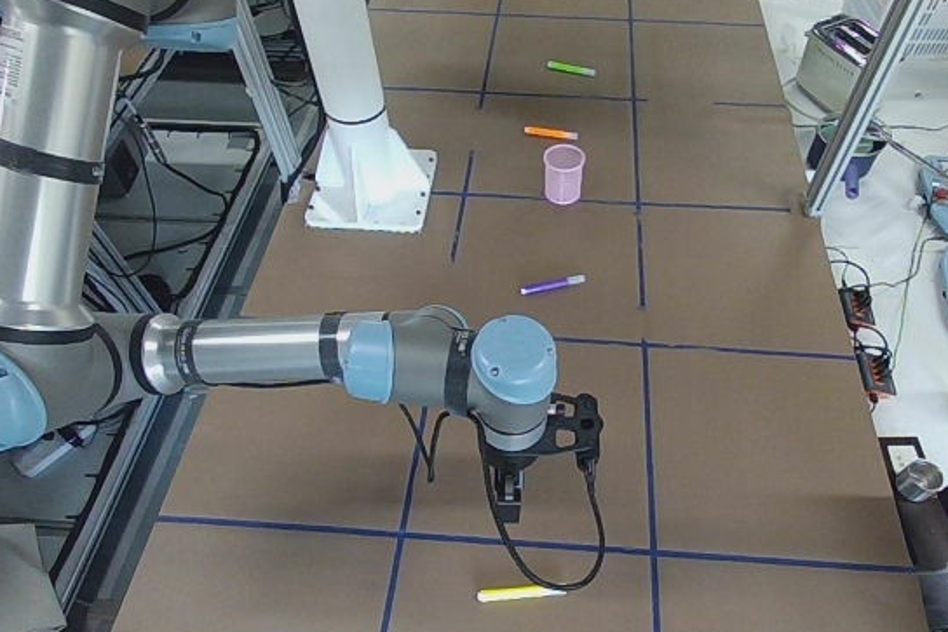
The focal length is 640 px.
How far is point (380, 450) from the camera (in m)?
1.113
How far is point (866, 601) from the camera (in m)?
0.964
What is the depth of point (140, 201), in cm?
255.4
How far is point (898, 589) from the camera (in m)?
0.974
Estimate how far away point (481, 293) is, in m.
1.313
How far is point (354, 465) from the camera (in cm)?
109.3
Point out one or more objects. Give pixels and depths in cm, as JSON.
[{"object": "aluminium frame post", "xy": [887, 63], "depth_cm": 113.0}, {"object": "silver toaster", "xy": [835, 49], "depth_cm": 177.2}, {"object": "blue saucepan with lid", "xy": [872, 140], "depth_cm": 162.1}, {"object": "small metal cup", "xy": [919, 481], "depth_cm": 108.7}]
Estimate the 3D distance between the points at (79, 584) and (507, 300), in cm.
143.3
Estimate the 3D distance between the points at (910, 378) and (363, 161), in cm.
121.5
